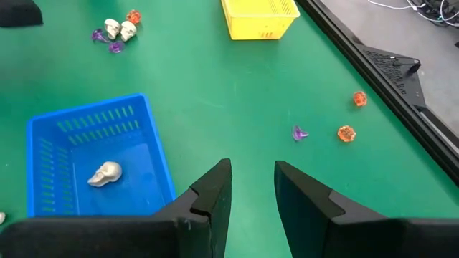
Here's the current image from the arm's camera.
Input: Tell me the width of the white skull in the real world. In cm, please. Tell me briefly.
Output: Around 1.9 centimeters, I'd say.
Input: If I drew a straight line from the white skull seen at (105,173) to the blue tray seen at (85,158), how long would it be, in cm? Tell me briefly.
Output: I get 4.5 centimeters.
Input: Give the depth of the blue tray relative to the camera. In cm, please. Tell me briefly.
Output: 26.8 centimeters from the camera.
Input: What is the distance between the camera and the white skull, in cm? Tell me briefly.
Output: The camera is 24.5 centimeters from the white skull.
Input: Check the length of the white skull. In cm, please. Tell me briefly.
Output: About 3.3 centimeters, I think.
